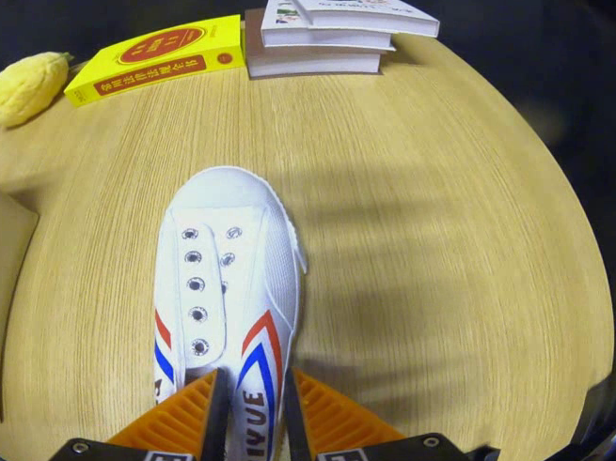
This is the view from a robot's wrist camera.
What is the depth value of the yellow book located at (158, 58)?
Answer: 310 mm.
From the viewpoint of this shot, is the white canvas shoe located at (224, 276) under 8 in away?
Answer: Yes.
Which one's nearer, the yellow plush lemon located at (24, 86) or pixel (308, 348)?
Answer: Pixel (308, 348).
